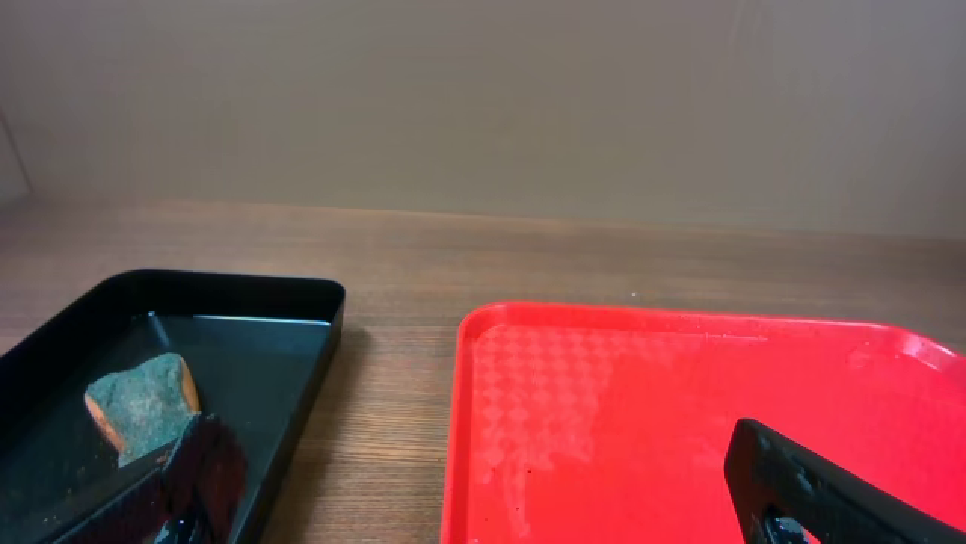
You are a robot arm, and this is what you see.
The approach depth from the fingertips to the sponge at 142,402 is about 0.139 meters.
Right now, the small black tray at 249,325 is 0.349 meters from the gripper tips.
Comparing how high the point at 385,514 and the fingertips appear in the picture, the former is lower.
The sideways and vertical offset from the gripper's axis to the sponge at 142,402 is 0.190 meters to the left and 0.111 meters down.
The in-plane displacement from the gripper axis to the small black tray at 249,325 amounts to 0.187 meters to the left and 0.137 meters down.
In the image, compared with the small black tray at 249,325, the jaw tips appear lower.
